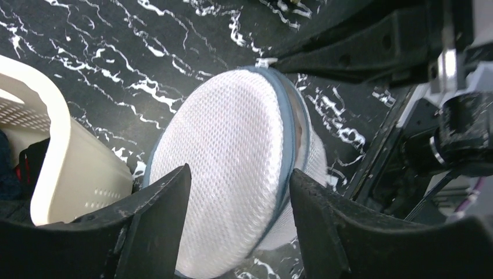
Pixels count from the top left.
what sideways move puts the gripper in line with the lid at (232,163) (centimetres)? Return JSON. Positive means left. Answer: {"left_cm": 0.4}
How far must the jaws travel forward to reach the level of the lid at (232,163) (centimetres)? Return JSON. Answer: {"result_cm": 1.1}
